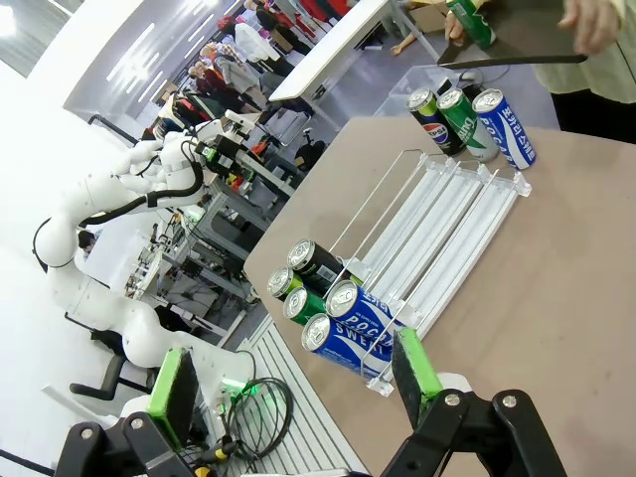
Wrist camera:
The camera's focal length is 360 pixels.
1. Compute the norm of the vector from the point at (28, 180) to the point at (77, 170).
1. 0.9 ft
2. 2.0 ft
3. 0.4 ft
2
2. the point at (77, 170) vs the point at (212, 188), which is further away
1. the point at (77, 170)
2. the point at (212, 188)
1
3. how far apart the point at (124, 260) and the point at (165, 275)
1. 1.2 ft
2. 1.7 ft
3. 2.6 ft
4. 3.7 ft
3
4. Which of the point at (124, 260) and the point at (368, 109) is at the front, depth-wise?
1. the point at (368, 109)
2. the point at (124, 260)
2
